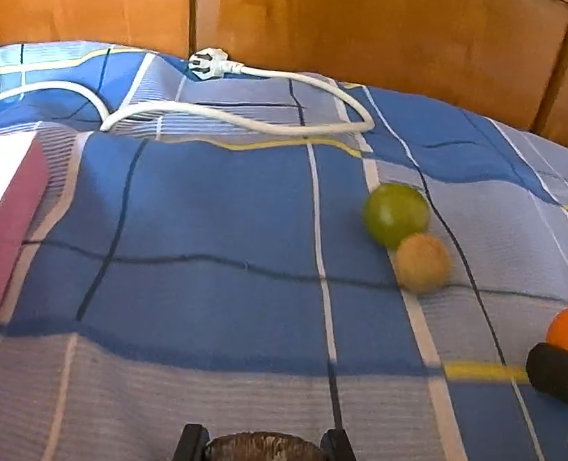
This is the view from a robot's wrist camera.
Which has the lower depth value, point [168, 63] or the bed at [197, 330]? bed at [197, 330]
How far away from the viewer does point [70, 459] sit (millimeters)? 99
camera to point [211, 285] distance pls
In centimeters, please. 16.5
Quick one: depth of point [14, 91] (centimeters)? 30.2
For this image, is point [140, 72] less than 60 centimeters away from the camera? Yes
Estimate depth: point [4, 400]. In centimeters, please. 10.8
